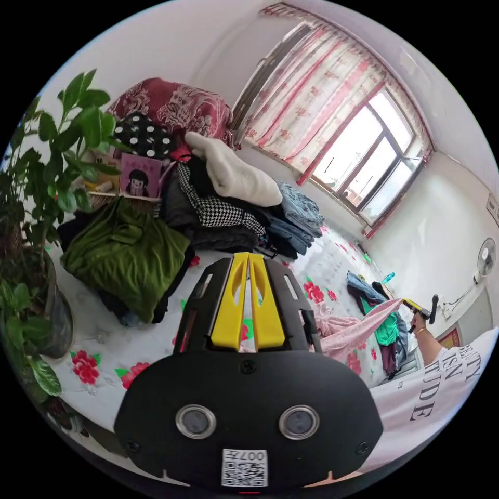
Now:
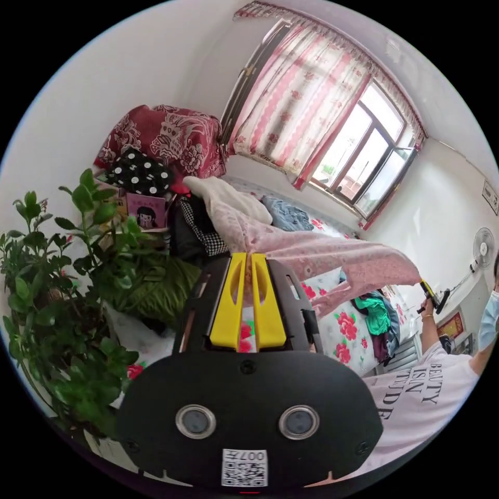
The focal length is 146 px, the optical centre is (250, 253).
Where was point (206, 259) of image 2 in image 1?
[198, 231]
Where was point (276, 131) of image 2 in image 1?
[290, 128]
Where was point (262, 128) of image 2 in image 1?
[275, 122]
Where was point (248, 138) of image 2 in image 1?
[259, 132]
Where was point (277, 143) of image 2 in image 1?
[290, 140]
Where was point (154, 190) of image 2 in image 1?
[152, 153]
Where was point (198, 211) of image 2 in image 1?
[197, 175]
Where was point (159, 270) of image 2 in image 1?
[133, 229]
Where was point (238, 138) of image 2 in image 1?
[249, 132]
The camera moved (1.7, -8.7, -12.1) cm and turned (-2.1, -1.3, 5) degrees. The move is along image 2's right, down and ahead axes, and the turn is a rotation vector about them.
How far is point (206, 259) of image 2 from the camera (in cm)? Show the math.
Same point in image 1: (198, 231)
Lens distortion: small
With the camera's turn undone = (198, 231) rotated by (2.1, 1.3, -5) degrees = (199, 230)
Shift in y = 230 - 259 = -29 px
Pixels from centre = 230 - 253 = -23 px
Depth = (focal length * move down - pixels from centre * move ahead) / shift = (146 * (-8.7) - (-23) * (-12.1)) / (-29) = (-1270.2 - 278.3) / (-29) = -1548.5 / (-29) = 53.4 cm
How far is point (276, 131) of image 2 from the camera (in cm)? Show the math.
Same point in image 1: (290, 128)
Lens distortion: too large to triangulate
Estimated depth ≈ 119.1 cm
